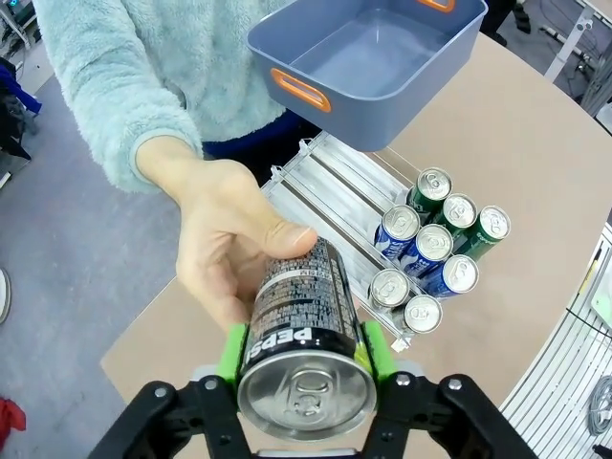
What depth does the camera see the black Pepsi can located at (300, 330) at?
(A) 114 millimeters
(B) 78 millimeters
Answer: A
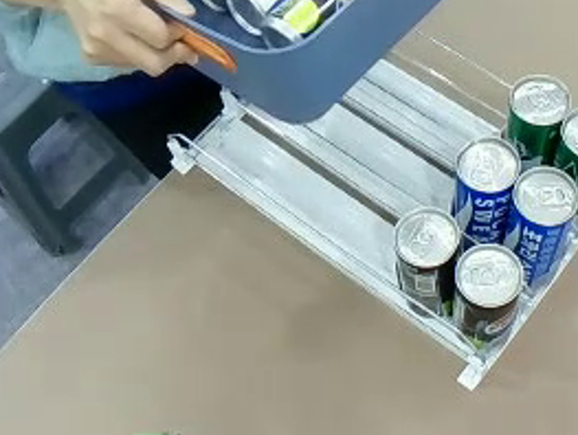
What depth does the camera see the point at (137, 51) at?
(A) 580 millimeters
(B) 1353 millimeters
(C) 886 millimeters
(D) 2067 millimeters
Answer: A
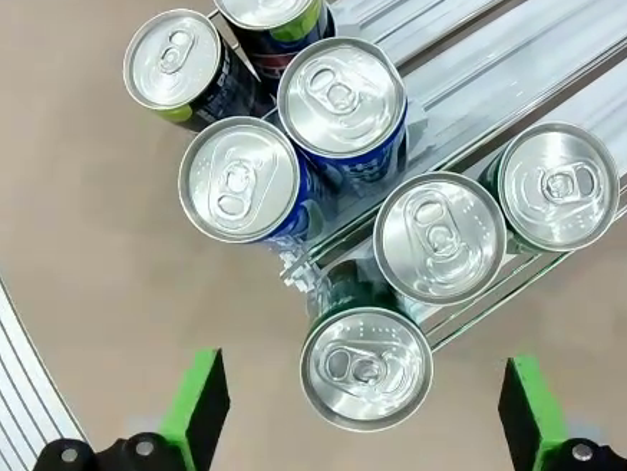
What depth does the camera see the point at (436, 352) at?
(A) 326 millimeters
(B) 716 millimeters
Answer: A
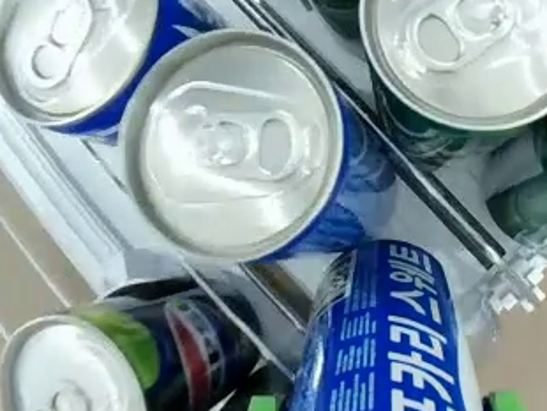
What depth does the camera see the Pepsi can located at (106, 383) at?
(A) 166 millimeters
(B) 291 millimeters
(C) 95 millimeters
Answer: A
